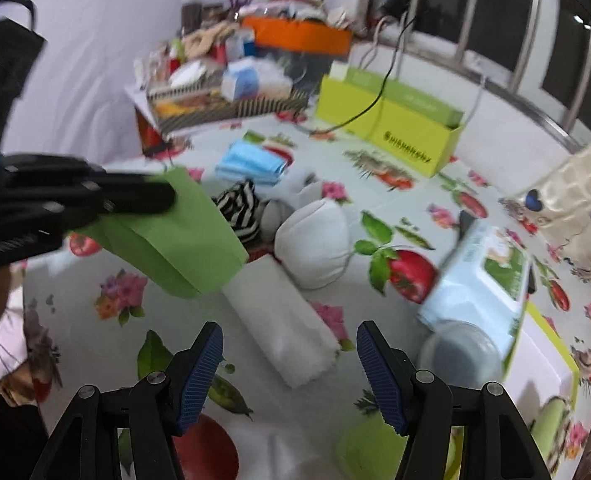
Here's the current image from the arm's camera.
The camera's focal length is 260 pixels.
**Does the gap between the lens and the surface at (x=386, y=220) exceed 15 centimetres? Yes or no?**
yes

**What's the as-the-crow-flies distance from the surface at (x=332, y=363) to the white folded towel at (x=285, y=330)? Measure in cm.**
3.9

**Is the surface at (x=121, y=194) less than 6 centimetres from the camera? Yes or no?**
no

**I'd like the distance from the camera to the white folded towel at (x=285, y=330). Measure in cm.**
16.1

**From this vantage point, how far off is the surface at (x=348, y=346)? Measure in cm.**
18.2

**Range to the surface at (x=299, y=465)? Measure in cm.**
11.7

